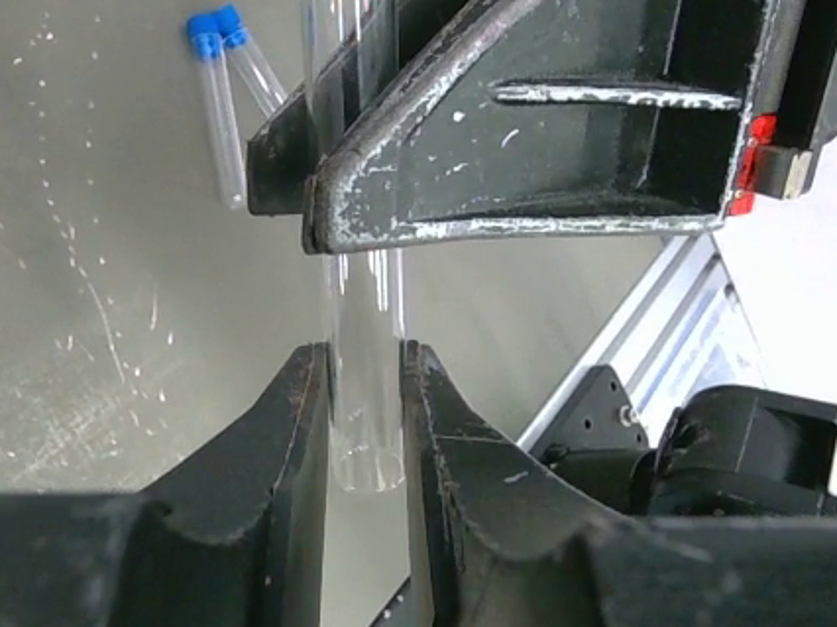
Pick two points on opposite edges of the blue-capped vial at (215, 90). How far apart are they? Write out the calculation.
Actual span ≈ 8.5 cm
Edge pixels: (200, 14), (239, 207)
Apparent span = √((239 − 200)² + (207 − 14)²) = 197 px
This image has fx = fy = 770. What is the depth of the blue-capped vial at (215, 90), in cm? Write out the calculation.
Depth = focal length × actual span / apparent span = 770 × 8.5 / 197 = 33.2 cm
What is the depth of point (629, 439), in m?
0.488
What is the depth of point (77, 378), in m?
0.276
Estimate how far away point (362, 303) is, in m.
0.136
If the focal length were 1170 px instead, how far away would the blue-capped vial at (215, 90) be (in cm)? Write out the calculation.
Depth = focal length × actual span / apparent span = 1170 × 8.5 / 197 = 50.5 cm
